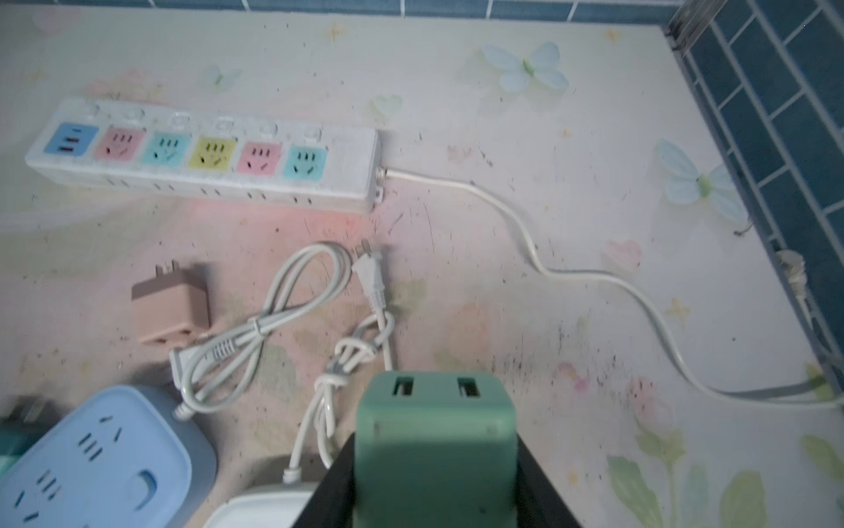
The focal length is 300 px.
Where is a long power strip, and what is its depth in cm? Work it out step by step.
Position in the image: (103, 144)
Edge pixels: (202, 197), (210, 112)
Span in pixels = √((210 − 202)² + (197 − 112)²) = 85 px
Physical span ≈ 8.3 cm
Distance from the camera = focal length × physical span / span in pixels = 300 × 8.3 / 85 = 29.3 cm
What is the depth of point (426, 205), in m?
0.301
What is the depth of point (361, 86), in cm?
35.5
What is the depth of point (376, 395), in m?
0.076
